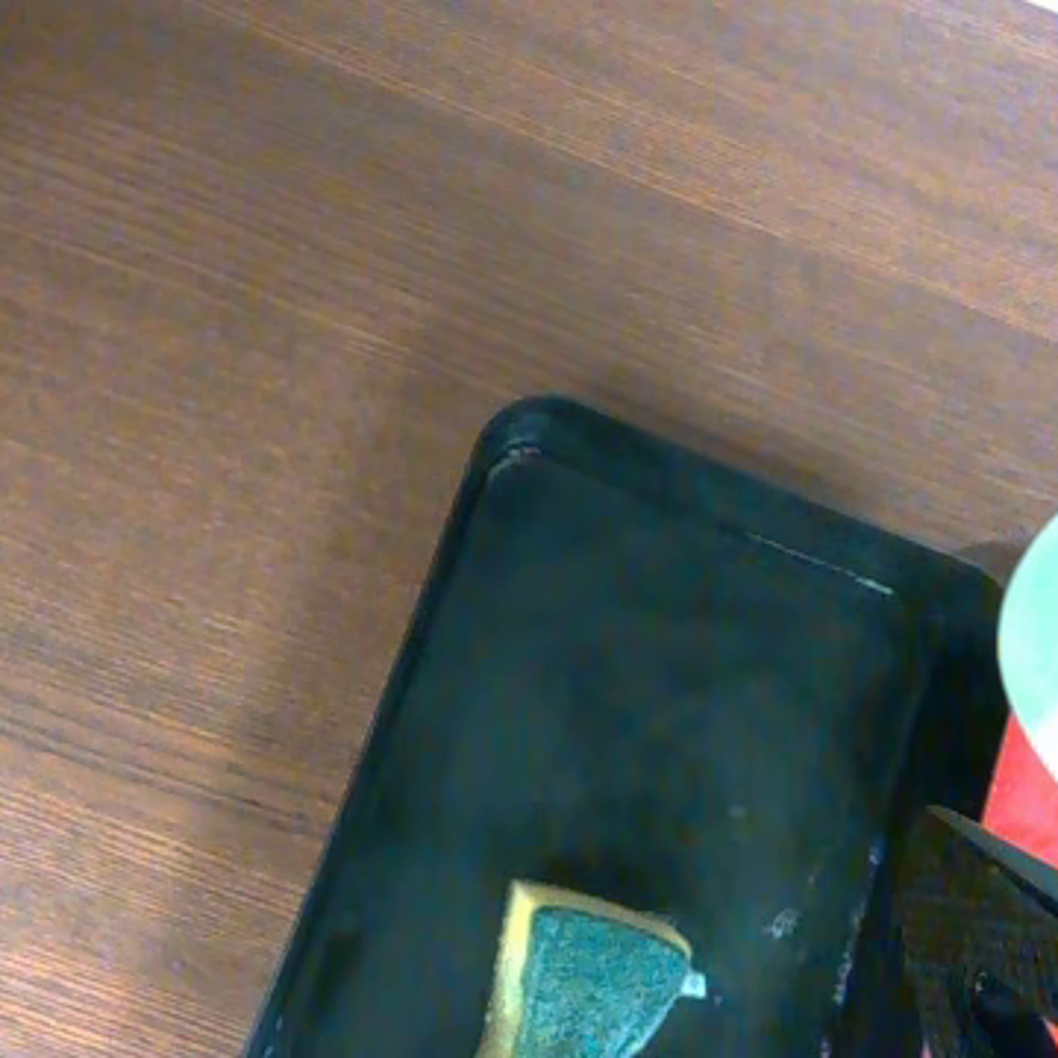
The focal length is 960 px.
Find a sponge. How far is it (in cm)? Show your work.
Location: (598, 974)
Endpoints: (497, 968), (674, 1000)
Size in the image = sqrt((674 - 497)**2 + (1000 - 968)**2) = 180 px
Physical size ~ 5.3 cm
Depth = focal length * physical size / size in the image = 960 * 5.3 / 180 = 28.3 cm
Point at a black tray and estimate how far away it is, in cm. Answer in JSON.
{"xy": [689, 703], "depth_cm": 32.9}
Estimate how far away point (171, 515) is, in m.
0.33
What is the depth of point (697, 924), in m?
0.32
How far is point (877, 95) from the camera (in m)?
0.39
